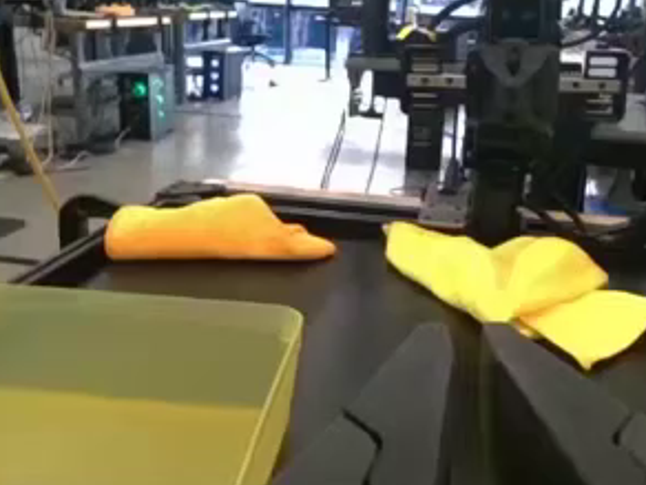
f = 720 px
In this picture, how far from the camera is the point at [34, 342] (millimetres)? 462
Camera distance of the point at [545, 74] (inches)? 21.7
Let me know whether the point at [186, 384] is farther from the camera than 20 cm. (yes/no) yes
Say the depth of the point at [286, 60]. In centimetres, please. 502.5
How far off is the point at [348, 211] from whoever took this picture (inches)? 32.7
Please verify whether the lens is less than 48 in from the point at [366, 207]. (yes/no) yes
